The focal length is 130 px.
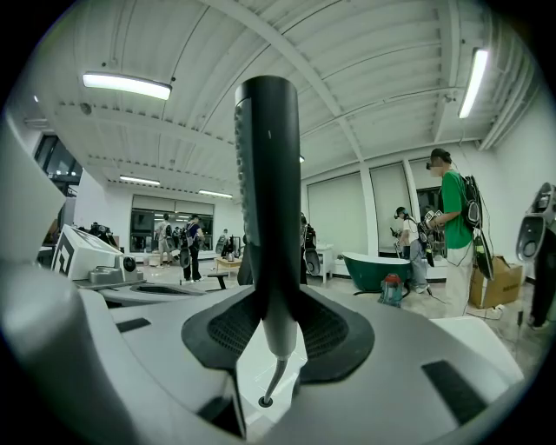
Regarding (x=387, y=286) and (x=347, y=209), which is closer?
(x=387, y=286)

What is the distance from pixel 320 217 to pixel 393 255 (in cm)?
205.4

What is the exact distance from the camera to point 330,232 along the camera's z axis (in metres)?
3.32

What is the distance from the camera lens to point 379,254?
2482 mm

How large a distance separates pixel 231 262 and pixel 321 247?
7.289ft

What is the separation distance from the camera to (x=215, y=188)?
4.32 m

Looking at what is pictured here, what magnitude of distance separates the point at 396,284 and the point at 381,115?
258.7 cm

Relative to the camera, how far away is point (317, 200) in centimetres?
364.9

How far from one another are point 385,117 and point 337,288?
3.23 metres

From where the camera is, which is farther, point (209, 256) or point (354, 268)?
point (209, 256)

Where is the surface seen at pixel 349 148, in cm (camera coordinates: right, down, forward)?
(153.5, -161.2, 251.6)

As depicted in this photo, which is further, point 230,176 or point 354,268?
point 230,176

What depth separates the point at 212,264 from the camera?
14.556 feet

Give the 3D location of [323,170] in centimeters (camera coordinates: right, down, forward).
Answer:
(112.8, -130.9, 324.8)

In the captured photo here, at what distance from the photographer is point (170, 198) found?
14.221 ft

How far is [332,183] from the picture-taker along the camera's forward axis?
132.69 inches

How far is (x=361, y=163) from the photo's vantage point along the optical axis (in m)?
2.75

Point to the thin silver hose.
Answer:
(274, 378)
